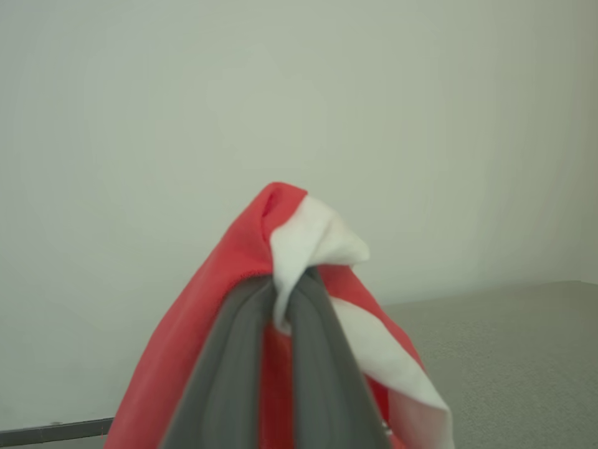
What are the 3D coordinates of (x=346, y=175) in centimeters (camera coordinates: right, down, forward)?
(9.1, -9.5, 61.7)

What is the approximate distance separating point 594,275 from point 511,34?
0.67 metres

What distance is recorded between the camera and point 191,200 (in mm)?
568

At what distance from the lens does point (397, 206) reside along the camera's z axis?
2.189 feet

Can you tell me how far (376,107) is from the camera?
58.5 cm

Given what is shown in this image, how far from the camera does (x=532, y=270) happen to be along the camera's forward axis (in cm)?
81.2

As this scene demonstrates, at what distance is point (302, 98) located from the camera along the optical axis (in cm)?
55.2

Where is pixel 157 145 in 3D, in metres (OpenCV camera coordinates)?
(-0.249, -0.140, 0.524)

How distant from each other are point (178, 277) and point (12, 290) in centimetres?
32.8

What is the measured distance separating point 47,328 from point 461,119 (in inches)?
36.83

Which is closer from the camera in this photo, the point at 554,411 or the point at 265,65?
the point at 554,411

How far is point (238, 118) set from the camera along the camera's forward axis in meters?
0.54

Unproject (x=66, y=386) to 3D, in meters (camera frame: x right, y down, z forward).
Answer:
(-0.527, 0.373, 0.642)

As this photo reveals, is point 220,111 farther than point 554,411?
Yes

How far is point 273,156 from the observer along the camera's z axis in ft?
1.89

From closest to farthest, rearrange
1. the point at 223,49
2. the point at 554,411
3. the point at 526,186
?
the point at 554,411 → the point at 223,49 → the point at 526,186

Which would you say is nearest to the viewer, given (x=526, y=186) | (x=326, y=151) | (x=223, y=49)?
(x=223, y=49)

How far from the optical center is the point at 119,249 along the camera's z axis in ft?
1.86

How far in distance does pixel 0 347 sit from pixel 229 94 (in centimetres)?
70.6

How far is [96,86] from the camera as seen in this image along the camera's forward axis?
47.3 cm

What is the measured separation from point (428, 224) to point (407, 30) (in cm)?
37.5

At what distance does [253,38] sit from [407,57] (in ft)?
0.90

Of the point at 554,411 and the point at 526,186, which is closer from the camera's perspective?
the point at 554,411
